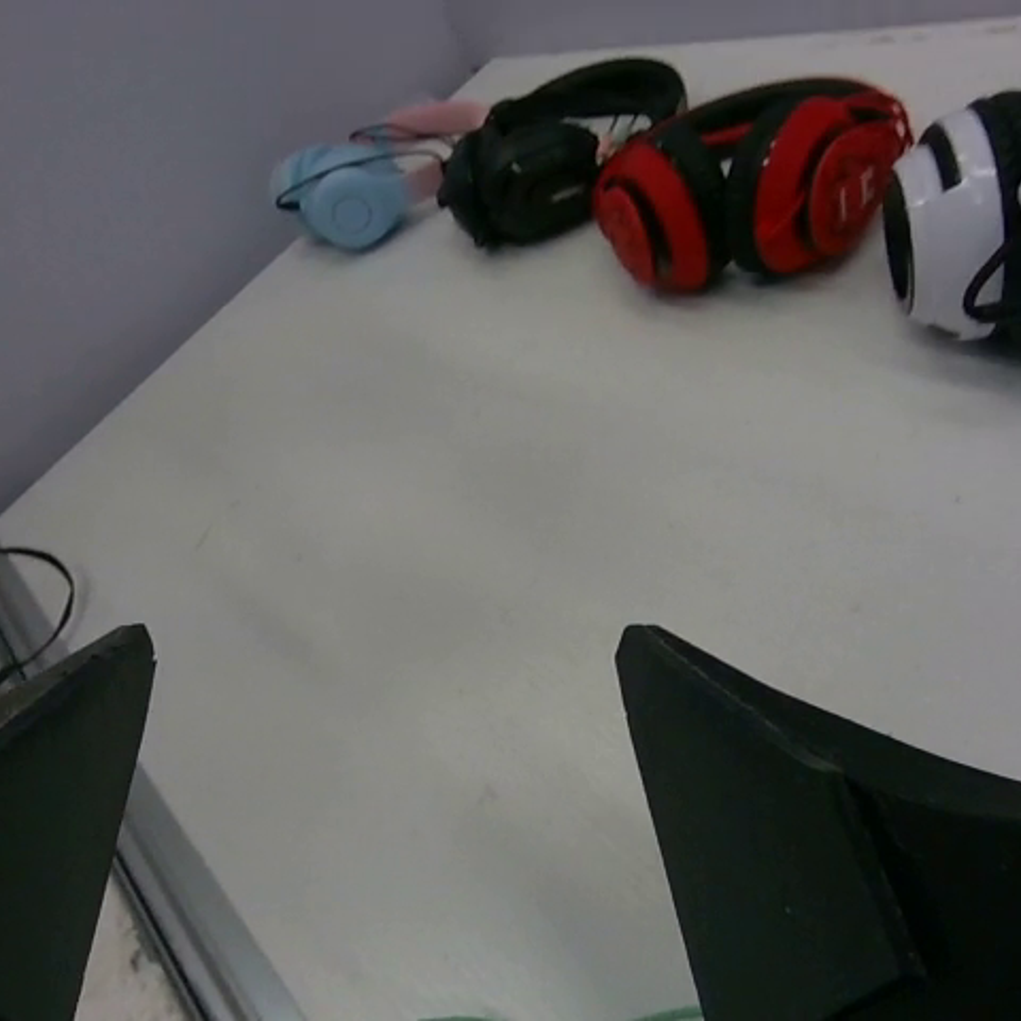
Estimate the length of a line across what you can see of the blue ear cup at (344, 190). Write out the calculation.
True size ~ 8.7 cm
Opposite edges: (305, 224), (386, 156)
Size in the image = sqrt((386 - 305)**2 + (224 - 156)**2) = 106 px
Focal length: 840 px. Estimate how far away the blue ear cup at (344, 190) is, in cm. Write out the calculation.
Depth = focal length * true size / size in the image = 840 * 8.7 / 106 = 68.9 cm
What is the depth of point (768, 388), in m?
0.423
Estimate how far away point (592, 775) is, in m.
0.338
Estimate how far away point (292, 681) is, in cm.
44.9
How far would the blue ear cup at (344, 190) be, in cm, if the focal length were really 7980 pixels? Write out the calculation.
Depth = focal length * true size / size in the image = 7980 * 8.7 / 106 = 655.0 cm
